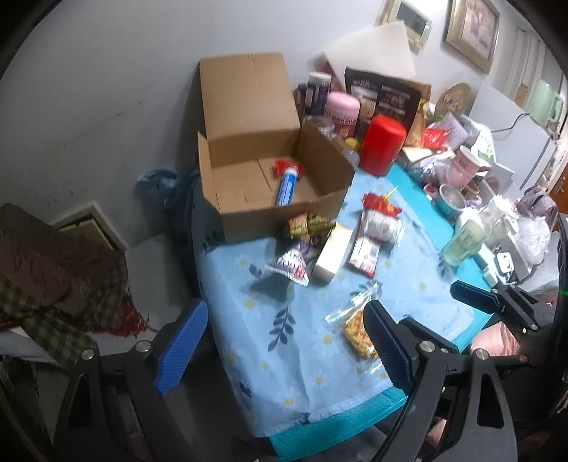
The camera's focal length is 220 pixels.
how much deeper in the frame is the spot at (403, 209) than the spot at (418, 253)
Round it. Tell me briefly.
=> 7 cm more distance.
Determine the distance from the spot at (403, 209) to the spot at (177, 103). Round it. Tell me briefly.
=> About 66 cm apart.
Between the spot at (228, 123) and the spot at (327, 412), how far is it? Round it. Tell me briefly.
=> It comes to 58 cm.
Using depth, how far is the spot at (213, 331) from the spot at (130, 117)? Round it. Tell me briefly.
=> About 60 cm, straight-line.
Camera-to-spot at (228, 123) range? Round it. Tell me briefly.
=> Its depth is about 44 cm.
Is the spot at (130, 117) nearer to the point the photo was taken from than the spot at (327, 412)? Reply YES or NO.
=> NO
Depth estimate for the spot at (177, 103), please. Round it. Tell me briefly.
=> About 47 cm.
What's the depth to the spot at (213, 331)? Round it. Tell me briefly.
=> About 31 cm from the camera.
